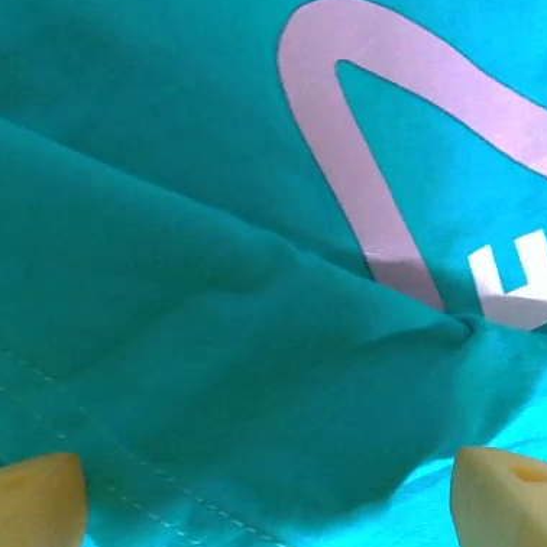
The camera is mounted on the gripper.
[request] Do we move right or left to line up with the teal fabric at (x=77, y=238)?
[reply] left
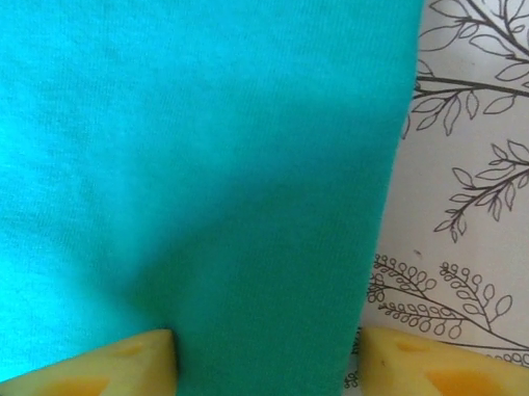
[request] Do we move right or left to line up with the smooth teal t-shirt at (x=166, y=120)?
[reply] left
